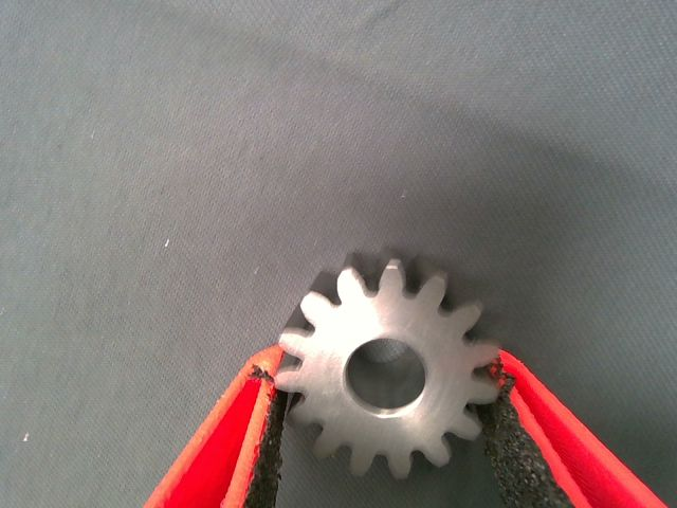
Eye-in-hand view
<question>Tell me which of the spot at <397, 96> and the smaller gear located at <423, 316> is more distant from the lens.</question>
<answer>spot at <397, 96></answer>
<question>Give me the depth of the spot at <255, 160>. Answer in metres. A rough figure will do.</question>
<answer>0.10</answer>
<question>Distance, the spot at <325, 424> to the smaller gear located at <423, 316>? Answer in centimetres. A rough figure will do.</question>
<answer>3</answer>
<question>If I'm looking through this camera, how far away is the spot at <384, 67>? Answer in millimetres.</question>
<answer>96</answer>
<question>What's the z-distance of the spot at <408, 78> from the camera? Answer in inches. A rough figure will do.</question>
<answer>4</answer>
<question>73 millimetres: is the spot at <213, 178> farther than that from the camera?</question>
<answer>Yep</answer>
